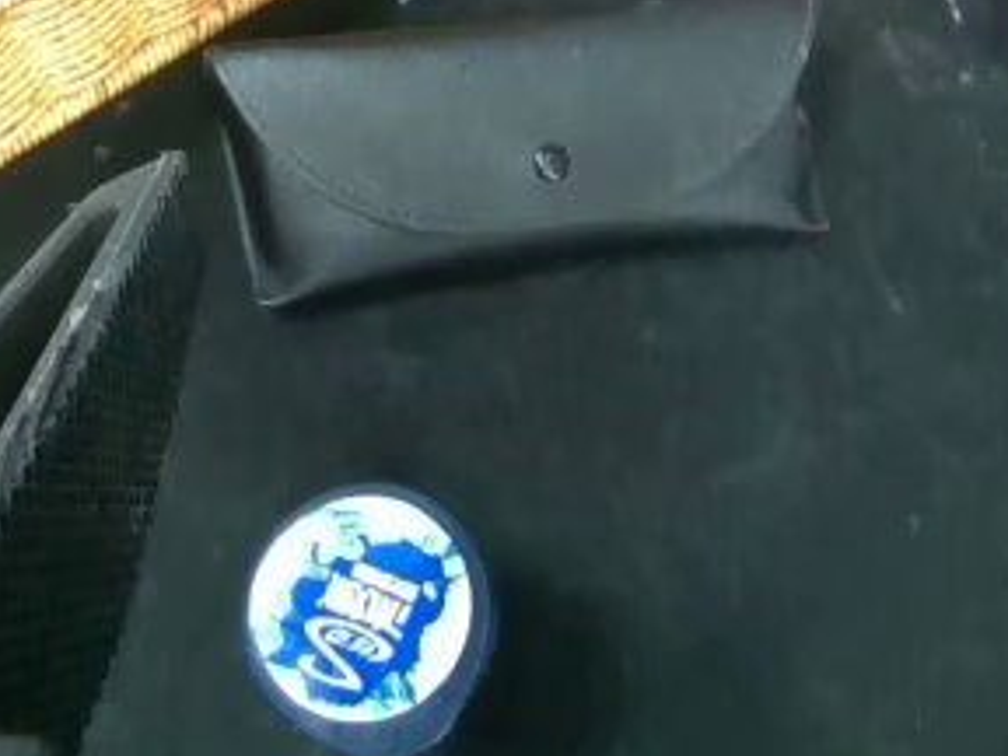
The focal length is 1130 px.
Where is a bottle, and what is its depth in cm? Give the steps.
Pixel: (365, 614)
Edge pixels: (280, 527), (461, 708)
Size in pixels = √((461 - 280)² + (708 - 527)²) = 256 px
Physical size ≈ 4.7 cm
Depth = focal length × physical size / size in pixels = 1130 × 4.7 / 256 = 20.7 cm
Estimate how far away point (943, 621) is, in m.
0.292
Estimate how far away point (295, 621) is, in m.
0.209
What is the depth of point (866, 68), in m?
0.357
